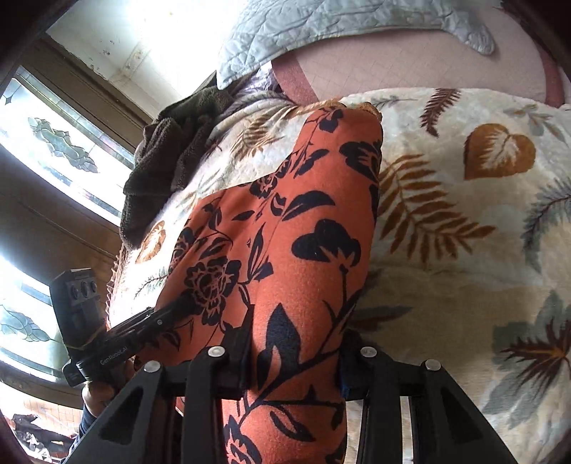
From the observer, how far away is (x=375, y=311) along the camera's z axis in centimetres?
20.0

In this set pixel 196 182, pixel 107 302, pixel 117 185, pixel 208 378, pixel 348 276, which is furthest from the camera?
pixel 117 185

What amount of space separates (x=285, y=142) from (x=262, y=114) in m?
0.17

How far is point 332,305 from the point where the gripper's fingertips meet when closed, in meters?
0.05

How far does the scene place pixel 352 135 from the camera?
0.405 feet

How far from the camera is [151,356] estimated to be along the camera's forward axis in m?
0.17

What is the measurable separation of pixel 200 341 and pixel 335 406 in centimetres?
14.7

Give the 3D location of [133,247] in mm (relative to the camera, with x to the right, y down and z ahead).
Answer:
(-452, -12, 521)

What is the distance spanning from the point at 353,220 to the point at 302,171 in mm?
45

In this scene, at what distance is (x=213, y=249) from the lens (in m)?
0.21

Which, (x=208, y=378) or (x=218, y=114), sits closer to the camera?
(x=208, y=378)

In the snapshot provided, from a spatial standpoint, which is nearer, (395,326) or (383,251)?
(395,326)

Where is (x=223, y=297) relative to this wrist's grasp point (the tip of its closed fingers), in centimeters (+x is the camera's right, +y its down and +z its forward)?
(-5.8, 0.3, 5.2)

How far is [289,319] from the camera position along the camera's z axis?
0.08 meters

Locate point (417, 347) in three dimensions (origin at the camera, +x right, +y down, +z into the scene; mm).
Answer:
(118, 89, 163)

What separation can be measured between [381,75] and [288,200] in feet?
1.50

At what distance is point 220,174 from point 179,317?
336mm

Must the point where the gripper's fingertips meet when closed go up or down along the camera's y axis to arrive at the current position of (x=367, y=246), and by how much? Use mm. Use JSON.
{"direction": "up", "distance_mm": 39}

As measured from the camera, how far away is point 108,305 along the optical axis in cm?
57.2

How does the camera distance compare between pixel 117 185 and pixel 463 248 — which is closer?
pixel 463 248

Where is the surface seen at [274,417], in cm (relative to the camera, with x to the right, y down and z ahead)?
(-0.6, 6.5, 6.8)

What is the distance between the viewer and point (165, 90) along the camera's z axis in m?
0.76

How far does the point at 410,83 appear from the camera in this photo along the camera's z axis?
31.1 centimetres

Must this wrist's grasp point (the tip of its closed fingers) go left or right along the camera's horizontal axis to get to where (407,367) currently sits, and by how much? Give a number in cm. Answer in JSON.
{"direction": "right", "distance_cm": 4.6}

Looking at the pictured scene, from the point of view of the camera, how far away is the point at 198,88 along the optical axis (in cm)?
56.9

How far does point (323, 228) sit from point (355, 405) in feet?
0.59

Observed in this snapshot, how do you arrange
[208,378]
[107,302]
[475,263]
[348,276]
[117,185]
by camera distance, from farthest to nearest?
[117,185]
[107,302]
[475,263]
[348,276]
[208,378]
